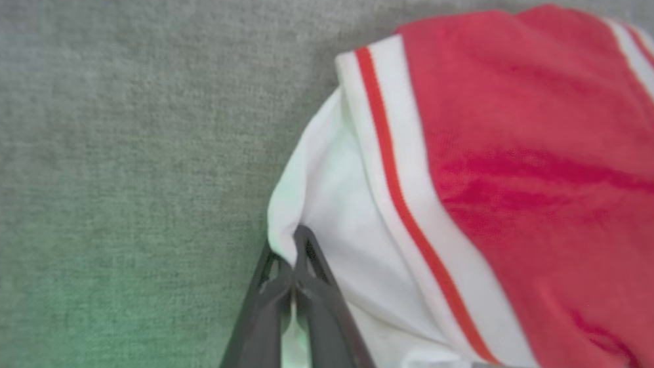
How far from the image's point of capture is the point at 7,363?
0.243 feet

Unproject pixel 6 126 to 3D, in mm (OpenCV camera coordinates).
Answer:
(-76, -14, 66)

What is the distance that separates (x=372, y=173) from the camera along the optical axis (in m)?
0.093

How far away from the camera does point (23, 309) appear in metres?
0.073

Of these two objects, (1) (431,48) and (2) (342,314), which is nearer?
(2) (342,314)

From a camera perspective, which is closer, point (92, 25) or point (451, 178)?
point (92, 25)

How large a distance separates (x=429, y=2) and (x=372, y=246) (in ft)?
0.235

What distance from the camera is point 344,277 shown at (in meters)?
0.095

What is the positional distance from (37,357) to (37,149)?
0.186 ft

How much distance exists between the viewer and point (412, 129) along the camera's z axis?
0.093 metres

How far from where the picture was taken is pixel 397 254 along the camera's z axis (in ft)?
0.319

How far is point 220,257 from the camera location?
8.5 centimetres

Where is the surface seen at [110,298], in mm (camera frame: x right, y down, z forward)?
(-57, 31, 79)

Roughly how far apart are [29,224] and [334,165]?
0.262 ft

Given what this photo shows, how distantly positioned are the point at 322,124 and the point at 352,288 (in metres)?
0.048

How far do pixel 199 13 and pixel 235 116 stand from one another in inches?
1.04

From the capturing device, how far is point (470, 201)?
0.102 m

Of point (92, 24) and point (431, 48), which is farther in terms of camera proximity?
point (431, 48)

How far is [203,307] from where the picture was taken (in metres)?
0.086

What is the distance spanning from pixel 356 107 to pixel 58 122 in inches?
2.95

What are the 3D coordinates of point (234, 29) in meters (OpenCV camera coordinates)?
(-0.023, -0.039, 0.078)
